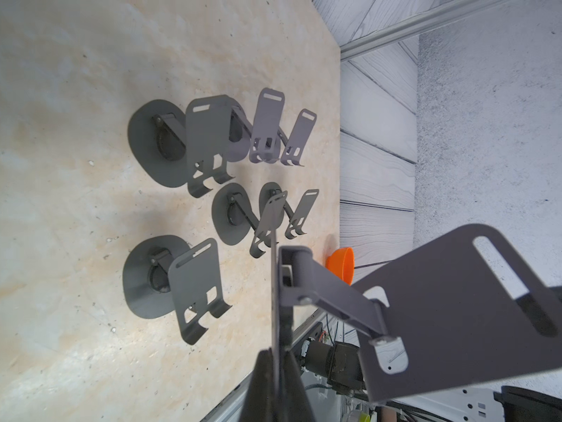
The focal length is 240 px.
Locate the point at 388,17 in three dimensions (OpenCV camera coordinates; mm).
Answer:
(286, -484, 680)

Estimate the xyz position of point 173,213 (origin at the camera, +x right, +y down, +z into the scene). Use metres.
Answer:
(-0.122, 0.004, 0.261)

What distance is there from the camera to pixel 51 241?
17.0cm

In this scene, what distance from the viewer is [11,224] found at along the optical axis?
15.2cm

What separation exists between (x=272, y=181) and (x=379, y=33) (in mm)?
577

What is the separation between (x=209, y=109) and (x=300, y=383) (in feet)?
0.648

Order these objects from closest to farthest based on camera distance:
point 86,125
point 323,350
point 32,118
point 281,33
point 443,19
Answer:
point 32,118, point 86,125, point 281,33, point 323,350, point 443,19

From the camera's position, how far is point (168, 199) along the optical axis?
25.4 centimetres

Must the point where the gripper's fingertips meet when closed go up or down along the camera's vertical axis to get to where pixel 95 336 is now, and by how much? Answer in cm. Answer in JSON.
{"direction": "down", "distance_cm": 4.8}

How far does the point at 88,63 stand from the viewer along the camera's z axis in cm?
19.3

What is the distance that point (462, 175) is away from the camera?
0.658 metres

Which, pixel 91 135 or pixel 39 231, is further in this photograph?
pixel 91 135

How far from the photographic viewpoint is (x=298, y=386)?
6.8 centimetres

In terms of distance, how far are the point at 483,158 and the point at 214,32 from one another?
2.254ft

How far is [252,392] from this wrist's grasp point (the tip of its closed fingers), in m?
0.028

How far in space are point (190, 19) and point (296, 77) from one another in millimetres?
273

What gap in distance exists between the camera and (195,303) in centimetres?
22.0

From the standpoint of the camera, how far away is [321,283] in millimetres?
100

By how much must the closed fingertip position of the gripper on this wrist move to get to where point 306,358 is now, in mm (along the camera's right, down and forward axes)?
(60, 249, 415)

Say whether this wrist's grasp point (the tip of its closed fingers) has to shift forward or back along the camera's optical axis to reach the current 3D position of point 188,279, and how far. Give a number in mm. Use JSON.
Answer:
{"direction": "forward", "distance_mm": 114}

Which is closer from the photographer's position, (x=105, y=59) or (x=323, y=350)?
(x=105, y=59)

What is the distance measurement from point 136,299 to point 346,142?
716 millimetres

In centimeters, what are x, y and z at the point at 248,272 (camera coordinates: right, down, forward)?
(-5.3, 9.6, 37.8)

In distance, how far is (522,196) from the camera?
0.599 m

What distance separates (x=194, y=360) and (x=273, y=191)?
0.273 m

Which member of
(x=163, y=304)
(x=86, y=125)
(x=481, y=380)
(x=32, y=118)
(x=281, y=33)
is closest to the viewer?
(x=481, y=380)
